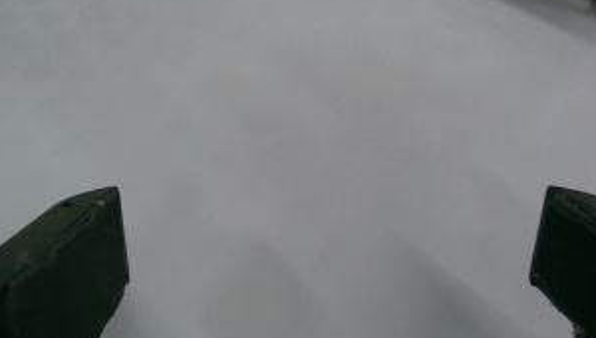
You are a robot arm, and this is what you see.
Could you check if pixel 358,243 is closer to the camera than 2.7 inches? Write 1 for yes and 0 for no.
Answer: 0
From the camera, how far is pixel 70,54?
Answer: around 6.5 inches
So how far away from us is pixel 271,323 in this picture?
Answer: around 4.5 inches
